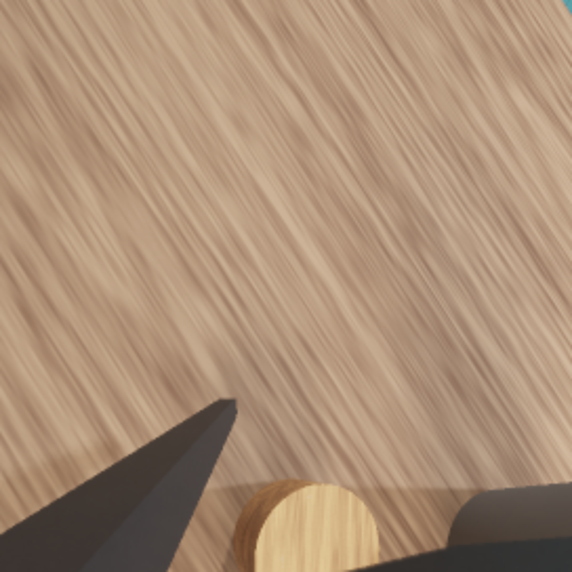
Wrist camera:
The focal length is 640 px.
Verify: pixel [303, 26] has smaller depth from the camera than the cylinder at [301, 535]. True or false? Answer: False
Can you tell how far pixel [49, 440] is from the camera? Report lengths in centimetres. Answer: 24.3
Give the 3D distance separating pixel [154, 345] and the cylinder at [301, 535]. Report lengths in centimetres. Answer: 9.2
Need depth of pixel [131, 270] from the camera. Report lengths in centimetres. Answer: 26.2
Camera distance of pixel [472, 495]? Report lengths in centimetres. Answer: 27.3
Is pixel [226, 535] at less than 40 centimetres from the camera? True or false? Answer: True
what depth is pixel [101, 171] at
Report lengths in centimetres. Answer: 26.9
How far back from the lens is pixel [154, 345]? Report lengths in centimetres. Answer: 25.8
